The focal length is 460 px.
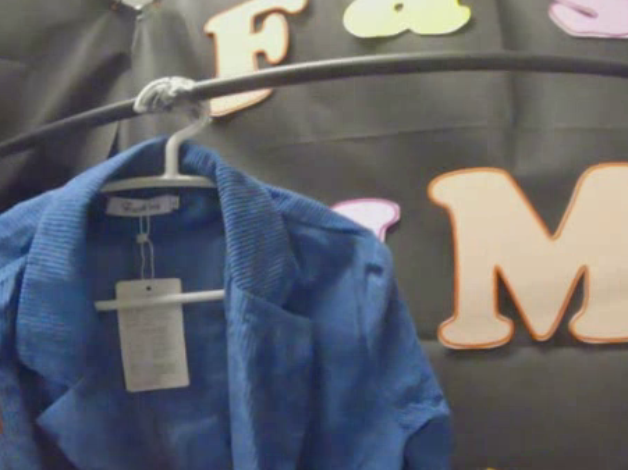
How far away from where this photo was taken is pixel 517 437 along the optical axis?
0.57 m

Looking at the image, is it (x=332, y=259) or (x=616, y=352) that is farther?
(x=616, y=352)

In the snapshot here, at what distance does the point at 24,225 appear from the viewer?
0.26m

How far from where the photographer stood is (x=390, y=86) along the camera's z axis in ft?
2.44

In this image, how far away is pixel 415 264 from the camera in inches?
27.23

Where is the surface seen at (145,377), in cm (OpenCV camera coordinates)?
(-13.2, 11.8, 30.5)

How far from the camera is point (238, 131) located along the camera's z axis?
2.892 ft

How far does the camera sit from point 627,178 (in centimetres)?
54.5

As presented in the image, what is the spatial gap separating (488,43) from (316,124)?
0.35 meters

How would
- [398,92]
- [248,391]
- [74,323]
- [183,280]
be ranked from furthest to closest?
[398,92]
[183,280]
[248,391]
[74,323]

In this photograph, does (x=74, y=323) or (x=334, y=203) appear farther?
(x=334, y=203)

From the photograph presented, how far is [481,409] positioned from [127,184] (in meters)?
0.61

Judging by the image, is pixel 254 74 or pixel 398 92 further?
pixel 398 92

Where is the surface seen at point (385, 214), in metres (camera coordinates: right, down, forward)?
(0.116, -0.039, 0.727)

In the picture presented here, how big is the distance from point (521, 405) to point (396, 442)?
34.9 cm

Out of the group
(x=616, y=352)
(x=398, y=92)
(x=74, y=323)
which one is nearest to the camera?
(x=74, y=323)

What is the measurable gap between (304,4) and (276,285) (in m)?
0.79

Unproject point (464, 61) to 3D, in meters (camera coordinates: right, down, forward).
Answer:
(0.104, -0.148, 0.289)

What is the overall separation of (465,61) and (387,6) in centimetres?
59.3

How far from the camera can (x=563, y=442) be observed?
533 millimetres

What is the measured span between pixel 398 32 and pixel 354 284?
0.62 metres

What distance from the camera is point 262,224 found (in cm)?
32.6

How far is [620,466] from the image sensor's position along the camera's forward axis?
1.568 feet
